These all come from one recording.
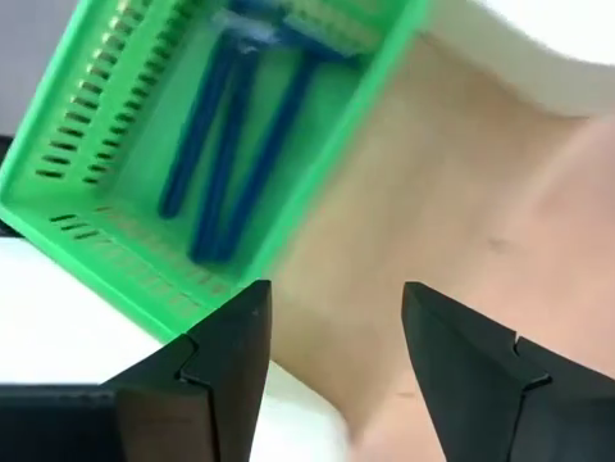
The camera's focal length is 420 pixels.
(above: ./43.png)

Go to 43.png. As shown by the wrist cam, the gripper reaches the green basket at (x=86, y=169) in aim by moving up.
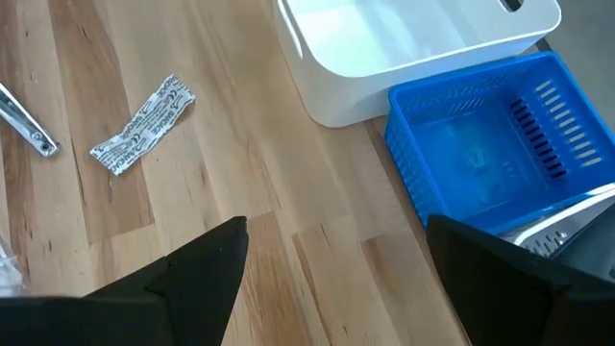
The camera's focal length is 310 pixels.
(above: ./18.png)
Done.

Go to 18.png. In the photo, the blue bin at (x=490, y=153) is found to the right of the gripper.
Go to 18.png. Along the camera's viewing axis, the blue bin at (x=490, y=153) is 27 centimetres out.
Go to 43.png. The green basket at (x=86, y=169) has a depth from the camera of 19 centimetres.
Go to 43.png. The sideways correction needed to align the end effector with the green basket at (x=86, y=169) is 11 centimetres left.
